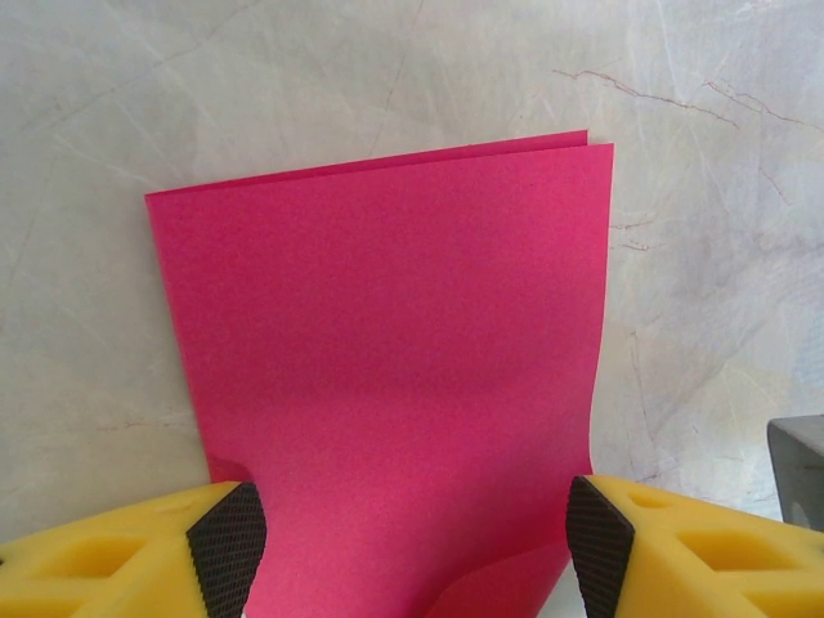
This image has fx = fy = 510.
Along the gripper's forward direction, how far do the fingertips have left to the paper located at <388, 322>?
Around 0.017 m
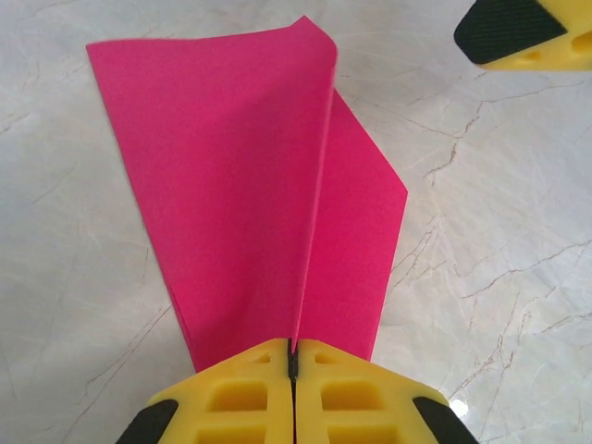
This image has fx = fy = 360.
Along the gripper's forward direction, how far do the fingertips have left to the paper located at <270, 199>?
Around 0.051 m
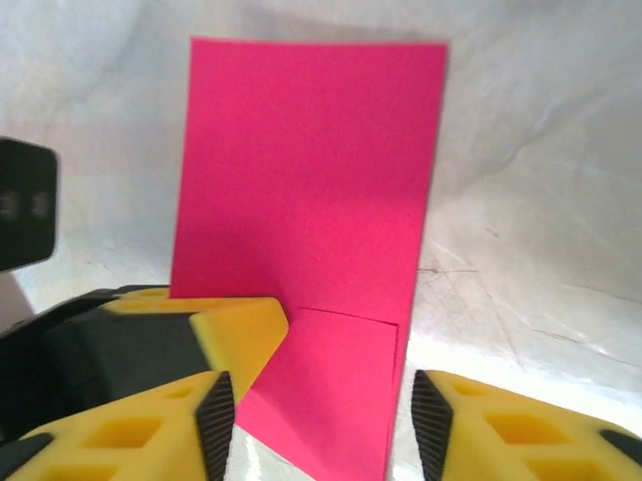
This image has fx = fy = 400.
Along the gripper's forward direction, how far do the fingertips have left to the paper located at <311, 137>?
Around 0.084 m
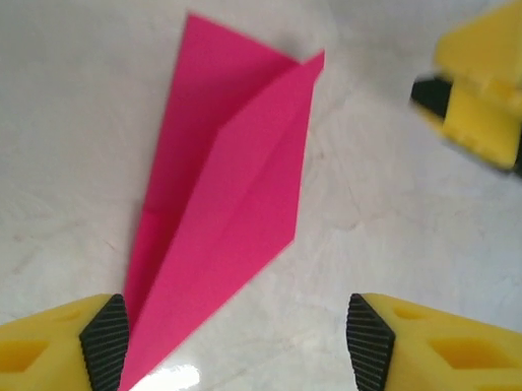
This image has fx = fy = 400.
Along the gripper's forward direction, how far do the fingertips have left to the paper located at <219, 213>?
Around 0.104 m
